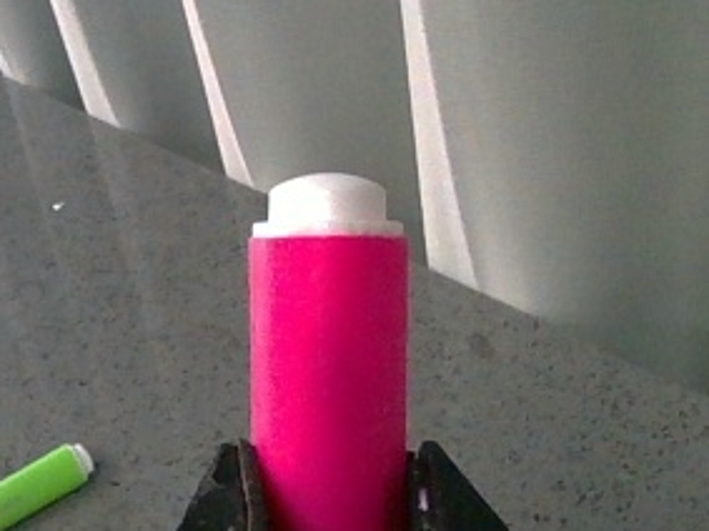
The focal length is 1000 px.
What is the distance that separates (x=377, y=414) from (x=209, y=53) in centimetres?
40.4

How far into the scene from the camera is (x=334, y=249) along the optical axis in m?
0.091

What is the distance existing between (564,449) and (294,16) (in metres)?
0.221

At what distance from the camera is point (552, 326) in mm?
421

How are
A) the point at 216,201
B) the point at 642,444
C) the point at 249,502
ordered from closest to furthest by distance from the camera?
1. the point at 249,502
2. the point at 642,444
3. the point at 216,201

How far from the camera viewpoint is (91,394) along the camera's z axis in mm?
405

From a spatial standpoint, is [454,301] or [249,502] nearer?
[249,502]

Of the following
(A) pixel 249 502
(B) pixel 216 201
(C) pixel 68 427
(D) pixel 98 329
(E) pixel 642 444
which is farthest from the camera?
(B) pixel 216 201

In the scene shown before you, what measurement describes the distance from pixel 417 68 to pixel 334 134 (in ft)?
0.336

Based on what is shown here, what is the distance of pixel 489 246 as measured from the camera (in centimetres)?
42.7

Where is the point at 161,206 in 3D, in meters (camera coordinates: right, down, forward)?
(-0.103, -0.031, 0.522)

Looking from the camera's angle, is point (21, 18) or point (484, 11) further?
point (21, 18)

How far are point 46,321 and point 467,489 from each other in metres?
0.390

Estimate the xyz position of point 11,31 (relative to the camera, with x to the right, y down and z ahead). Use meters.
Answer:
(-0.234, -0.161, 0.656)

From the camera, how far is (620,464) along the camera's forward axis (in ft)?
1.148

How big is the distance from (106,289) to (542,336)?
200 mm

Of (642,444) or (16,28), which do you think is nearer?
(642,444)

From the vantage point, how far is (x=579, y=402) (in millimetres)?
380

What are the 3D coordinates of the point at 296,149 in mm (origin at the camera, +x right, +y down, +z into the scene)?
(-30, -59, 505)

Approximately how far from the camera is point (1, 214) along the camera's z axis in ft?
1.768

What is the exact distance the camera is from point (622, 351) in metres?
0.433

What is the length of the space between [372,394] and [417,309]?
35.5cm

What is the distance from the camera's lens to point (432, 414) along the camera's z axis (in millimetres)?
386
